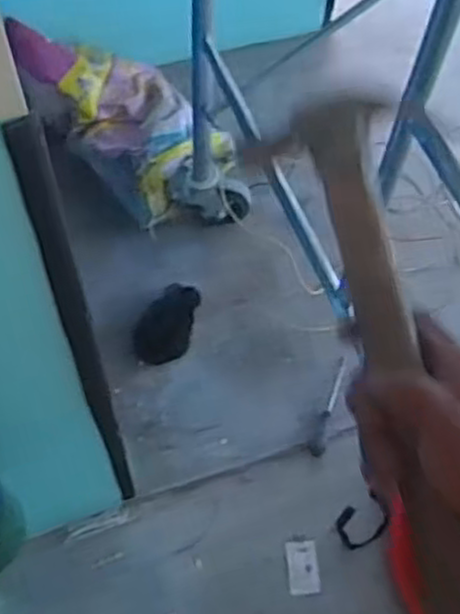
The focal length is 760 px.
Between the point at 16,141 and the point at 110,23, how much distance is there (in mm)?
1336

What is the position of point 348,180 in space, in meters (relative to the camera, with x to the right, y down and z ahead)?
(0.065, -0.070, 0.413)

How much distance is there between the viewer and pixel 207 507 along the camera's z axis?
1.493 m

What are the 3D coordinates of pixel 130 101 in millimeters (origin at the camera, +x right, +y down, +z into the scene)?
(-238, -491, 1780)

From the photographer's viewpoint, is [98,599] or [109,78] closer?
[98,599]

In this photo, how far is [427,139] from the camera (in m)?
0.720

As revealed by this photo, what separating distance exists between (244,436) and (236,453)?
0.130 feet

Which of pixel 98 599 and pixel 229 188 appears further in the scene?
pixel 229 188

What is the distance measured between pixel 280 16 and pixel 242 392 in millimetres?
1062

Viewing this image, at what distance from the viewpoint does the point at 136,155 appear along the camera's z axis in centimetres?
171.0

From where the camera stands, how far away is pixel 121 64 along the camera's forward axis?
1787 mm

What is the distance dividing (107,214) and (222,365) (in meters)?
0.464

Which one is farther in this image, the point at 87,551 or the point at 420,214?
the point at 420,214

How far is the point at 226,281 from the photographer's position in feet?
5.804

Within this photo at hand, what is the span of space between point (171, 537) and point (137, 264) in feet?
1.980

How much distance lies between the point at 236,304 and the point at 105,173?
437 millimetres

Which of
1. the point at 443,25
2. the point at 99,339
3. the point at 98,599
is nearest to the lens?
the point at 443,25

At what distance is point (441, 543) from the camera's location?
405mm

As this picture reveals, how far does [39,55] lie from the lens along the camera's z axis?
1691 millimetres

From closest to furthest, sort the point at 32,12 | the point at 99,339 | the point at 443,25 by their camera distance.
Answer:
1. the point at 443,25
2. the point at 99,339
3. the point at 32,12

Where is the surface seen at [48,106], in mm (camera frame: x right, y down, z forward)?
(-419, -463, 1722)

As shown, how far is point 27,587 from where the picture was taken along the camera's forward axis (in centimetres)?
141.8

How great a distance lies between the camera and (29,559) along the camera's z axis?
1.442 metres
